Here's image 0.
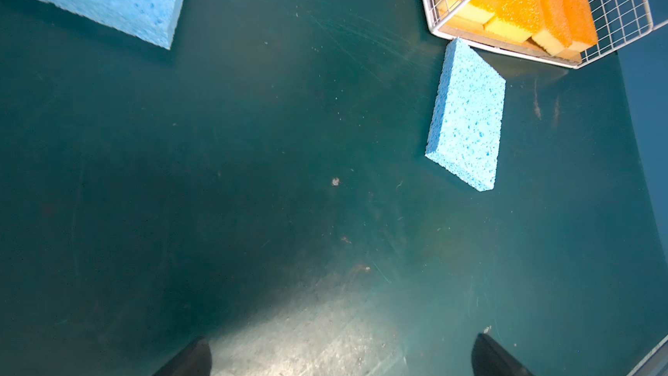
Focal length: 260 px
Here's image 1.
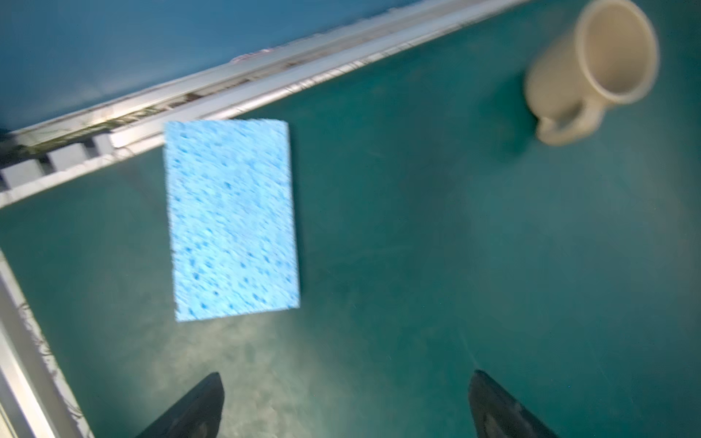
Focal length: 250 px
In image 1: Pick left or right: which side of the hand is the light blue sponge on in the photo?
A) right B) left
B)
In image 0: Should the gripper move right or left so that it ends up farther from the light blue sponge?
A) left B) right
A)
